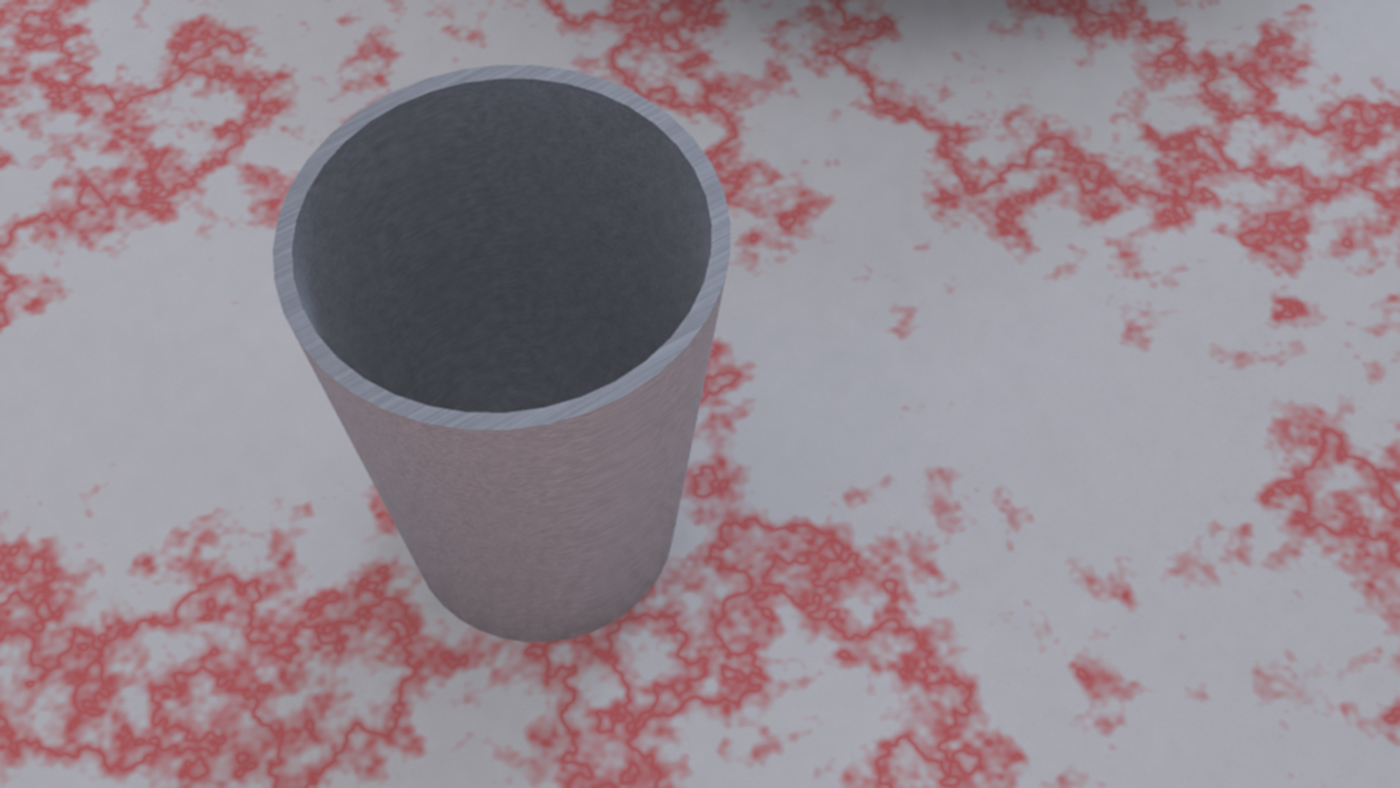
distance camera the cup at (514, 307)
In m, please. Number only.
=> 0.399
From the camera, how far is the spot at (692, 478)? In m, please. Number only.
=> 0.421
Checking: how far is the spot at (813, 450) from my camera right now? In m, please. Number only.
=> 0.424
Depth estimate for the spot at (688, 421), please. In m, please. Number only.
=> 0.358
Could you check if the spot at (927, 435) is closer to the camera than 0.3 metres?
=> No.
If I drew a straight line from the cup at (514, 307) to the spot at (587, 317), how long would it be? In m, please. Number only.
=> 0.014
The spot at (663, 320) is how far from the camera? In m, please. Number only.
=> 0.381
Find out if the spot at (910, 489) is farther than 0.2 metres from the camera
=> Yes.
